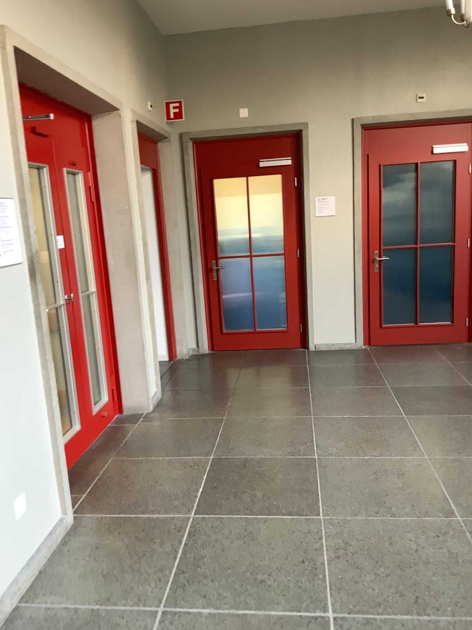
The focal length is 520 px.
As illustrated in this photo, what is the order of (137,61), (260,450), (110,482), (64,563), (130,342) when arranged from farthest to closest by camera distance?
(137,61) → (130,342) → (260,450) → (110,482) → (64,563)

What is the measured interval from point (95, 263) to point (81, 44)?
1.51 m

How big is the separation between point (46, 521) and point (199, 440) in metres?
1.32

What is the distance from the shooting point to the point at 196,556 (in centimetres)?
246

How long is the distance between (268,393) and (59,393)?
1.90 metres

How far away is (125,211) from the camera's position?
4113 mm

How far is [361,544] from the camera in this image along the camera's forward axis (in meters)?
2.48

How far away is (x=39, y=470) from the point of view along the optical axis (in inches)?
100

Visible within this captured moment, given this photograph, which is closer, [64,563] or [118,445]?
[64,563]

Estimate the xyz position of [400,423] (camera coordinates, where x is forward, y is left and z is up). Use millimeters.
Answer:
(3799, -1190, -800)

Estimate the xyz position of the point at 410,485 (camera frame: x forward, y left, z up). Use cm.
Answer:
(296, -98, -97)

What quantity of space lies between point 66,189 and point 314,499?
8.28ft

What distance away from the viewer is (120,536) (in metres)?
2.65

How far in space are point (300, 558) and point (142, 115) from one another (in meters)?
3.82

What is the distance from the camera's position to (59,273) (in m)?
3.42

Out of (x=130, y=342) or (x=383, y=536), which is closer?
(x=383, y=536)

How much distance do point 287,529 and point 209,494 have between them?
1.81 feet

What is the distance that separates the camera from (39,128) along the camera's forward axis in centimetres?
321

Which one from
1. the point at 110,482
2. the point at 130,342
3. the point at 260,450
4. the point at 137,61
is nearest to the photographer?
the point at 110,482

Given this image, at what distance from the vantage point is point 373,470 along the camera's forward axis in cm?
316

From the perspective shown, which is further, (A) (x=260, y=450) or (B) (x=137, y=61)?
(B) (x=137, y=61)

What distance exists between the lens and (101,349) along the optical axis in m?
4.08

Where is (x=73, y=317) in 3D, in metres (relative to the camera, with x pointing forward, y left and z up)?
(3.61, 1.13, -0.03)
